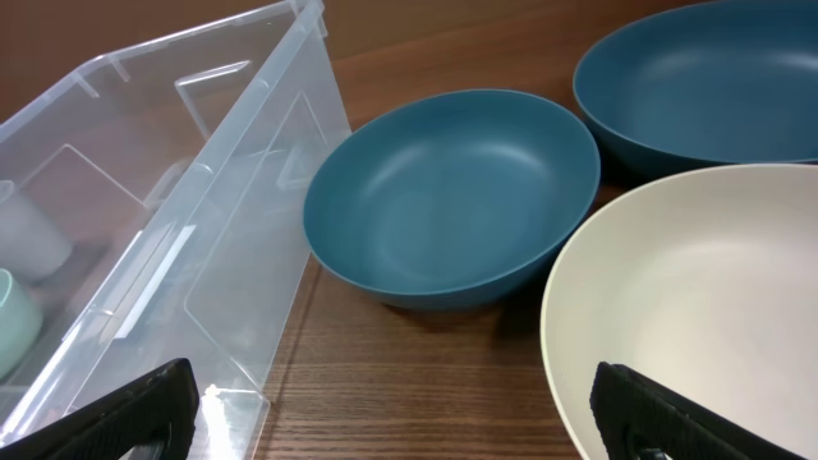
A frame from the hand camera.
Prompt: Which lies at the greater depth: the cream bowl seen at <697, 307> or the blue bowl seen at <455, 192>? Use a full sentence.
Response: Comparing the cream bowl seen at <697, 307> with the blue bowl seen at <455, 192>, the object at greater depth is the blue bowl.

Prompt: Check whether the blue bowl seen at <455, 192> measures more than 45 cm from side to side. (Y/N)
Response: N

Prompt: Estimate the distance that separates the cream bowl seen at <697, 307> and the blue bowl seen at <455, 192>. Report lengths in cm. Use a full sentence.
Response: Measured point to point, the cream bowl seen at <697, 307> and the blue bowl seen at <455, 192> are 18 cm apart.

